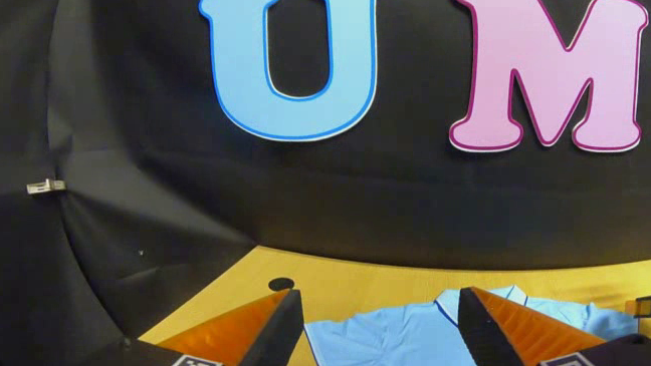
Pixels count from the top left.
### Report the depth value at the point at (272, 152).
The point at (272, 152) appears at a camera distance of 55.6 centimeters.

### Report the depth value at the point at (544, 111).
The point at (544, 111) appears at a camera distance of 38.5 centimeters.

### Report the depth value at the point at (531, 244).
The point at (531, 244) appears at a camera distance of 51.3 centimeters.

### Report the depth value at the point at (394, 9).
The point at (394, 9) appears at a camera distance of 39.1 centimeters.

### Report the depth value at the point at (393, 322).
The point at (393, 322) appears at a camera distance of 48.9 centimeters.

